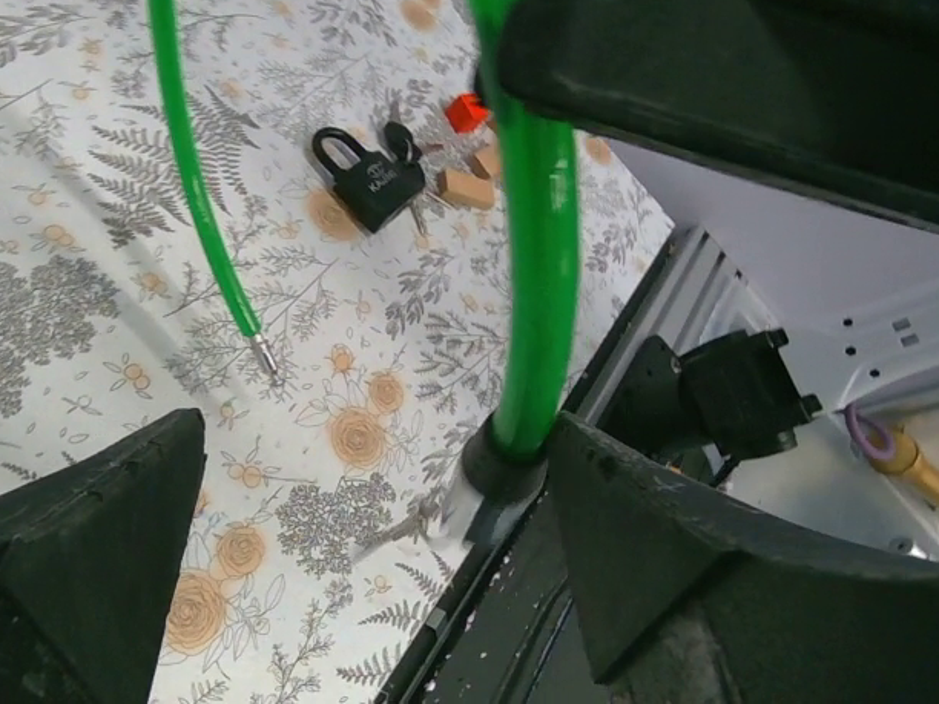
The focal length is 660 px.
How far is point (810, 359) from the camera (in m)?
0.432
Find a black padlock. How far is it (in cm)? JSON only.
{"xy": [379, 183], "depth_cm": 49.7}
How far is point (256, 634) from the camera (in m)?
0.356
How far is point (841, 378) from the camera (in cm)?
42.4
